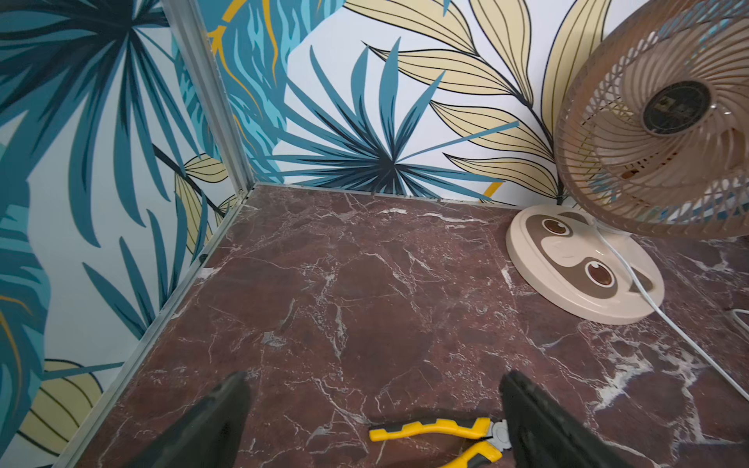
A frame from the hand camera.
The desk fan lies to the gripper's right.
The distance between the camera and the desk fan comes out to 0.268 m.
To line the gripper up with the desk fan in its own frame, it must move 0.039 m up.
